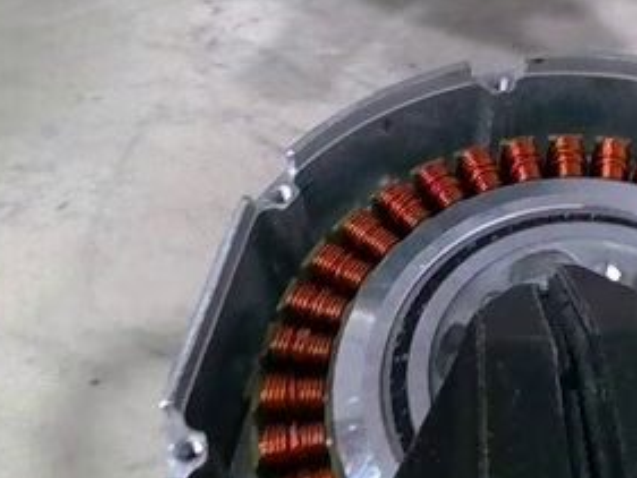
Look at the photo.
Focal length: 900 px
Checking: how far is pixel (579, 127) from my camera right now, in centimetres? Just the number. 12.8
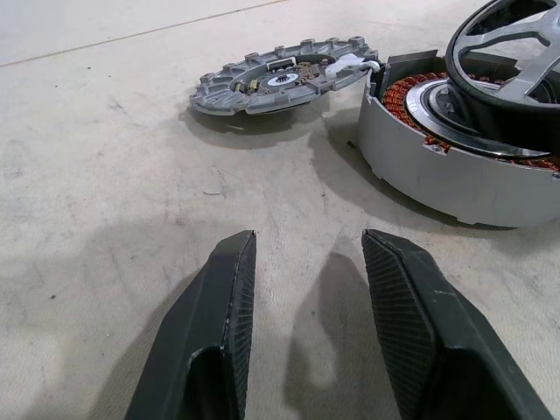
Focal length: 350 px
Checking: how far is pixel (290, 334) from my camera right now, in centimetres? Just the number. 8.1
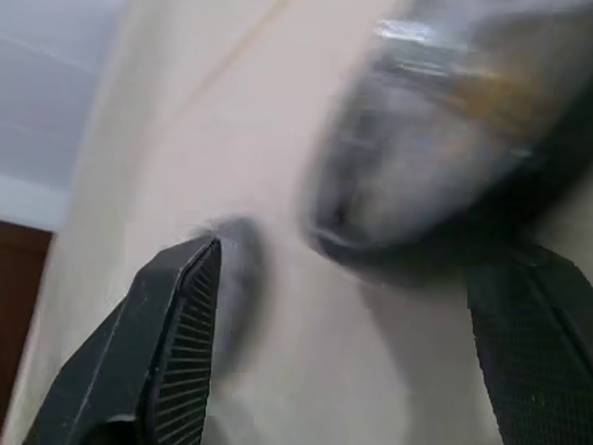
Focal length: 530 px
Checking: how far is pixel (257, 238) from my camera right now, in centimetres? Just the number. 18.3
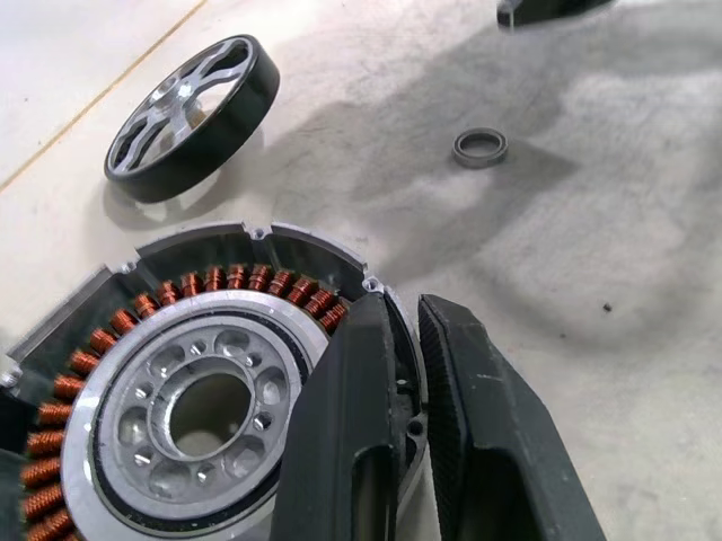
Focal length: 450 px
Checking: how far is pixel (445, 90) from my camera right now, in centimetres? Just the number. 18.9
